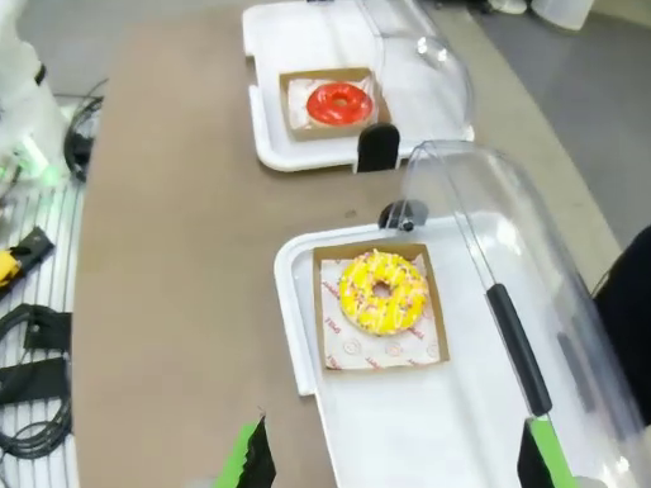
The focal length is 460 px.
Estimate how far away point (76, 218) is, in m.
0.668
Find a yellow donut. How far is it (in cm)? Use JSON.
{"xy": [383, 316], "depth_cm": 46.6}
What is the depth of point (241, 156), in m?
0.580
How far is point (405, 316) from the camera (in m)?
0.471
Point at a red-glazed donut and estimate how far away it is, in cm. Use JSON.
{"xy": [336, 103], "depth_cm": 60.2}
